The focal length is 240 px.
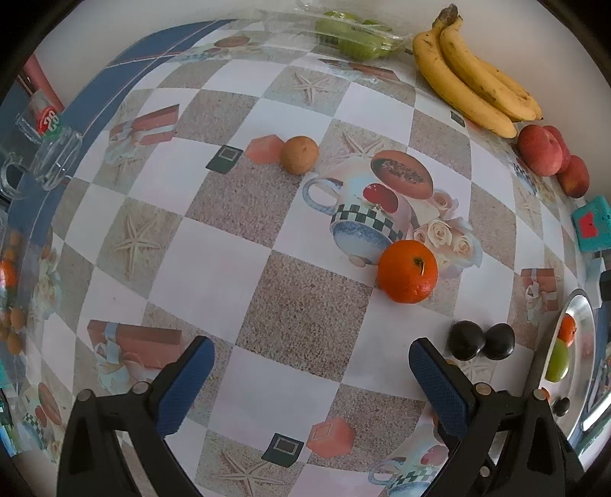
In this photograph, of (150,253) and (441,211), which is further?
(441,211)

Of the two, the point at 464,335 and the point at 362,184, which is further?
the point at 362,184

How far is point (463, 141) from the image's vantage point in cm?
17.5

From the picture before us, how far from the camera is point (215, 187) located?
5.81 inches

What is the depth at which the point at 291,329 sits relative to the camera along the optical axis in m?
0.134

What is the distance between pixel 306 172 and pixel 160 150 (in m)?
0.128

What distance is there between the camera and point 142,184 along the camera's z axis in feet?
0.472

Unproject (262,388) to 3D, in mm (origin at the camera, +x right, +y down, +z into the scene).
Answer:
(-28, 71, 125)

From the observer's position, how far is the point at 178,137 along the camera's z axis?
153 millimetres

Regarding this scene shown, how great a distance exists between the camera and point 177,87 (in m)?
0.161

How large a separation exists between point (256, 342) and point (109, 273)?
0.125 meters

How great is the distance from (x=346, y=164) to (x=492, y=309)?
165 mm

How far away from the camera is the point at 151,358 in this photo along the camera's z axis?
0.396 feet

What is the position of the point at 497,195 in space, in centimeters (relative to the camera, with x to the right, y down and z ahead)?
(18.5, -7.2, 16.7)

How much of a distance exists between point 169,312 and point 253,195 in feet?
0.312

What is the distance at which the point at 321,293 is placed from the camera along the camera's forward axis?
0.140m

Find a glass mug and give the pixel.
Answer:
(49, 156)

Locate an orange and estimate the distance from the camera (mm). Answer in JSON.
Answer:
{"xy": [408, 270], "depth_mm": 118}
